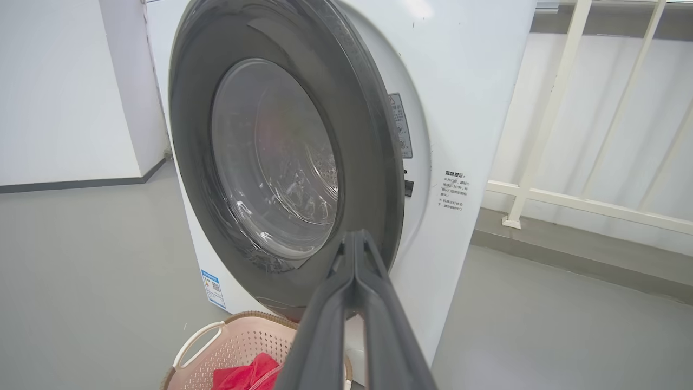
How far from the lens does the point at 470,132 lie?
0.961 feet

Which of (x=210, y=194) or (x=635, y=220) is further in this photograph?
(x=635, y=220)

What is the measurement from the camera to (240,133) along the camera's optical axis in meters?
0.491

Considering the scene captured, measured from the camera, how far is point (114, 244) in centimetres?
102.2

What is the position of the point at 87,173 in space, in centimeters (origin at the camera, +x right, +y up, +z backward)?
(-154.4, 12.5, -153.7)

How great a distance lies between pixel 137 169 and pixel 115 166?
12.7 cm

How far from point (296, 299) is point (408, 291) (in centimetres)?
18.6

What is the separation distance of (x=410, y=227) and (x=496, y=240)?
89.4cm

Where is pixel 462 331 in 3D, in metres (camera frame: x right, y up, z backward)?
(0.314, -0.370, -0.703)

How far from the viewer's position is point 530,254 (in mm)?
1060

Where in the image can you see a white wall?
[65, 81]

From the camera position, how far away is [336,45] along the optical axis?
24.8 centimetres

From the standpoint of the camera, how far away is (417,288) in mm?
394

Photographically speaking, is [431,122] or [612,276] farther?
[612,276]

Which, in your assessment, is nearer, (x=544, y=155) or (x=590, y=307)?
(x=590, y=307)

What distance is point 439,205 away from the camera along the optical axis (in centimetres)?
33.7

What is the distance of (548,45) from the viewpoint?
915 millimetres

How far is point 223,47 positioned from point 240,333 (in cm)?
54.0
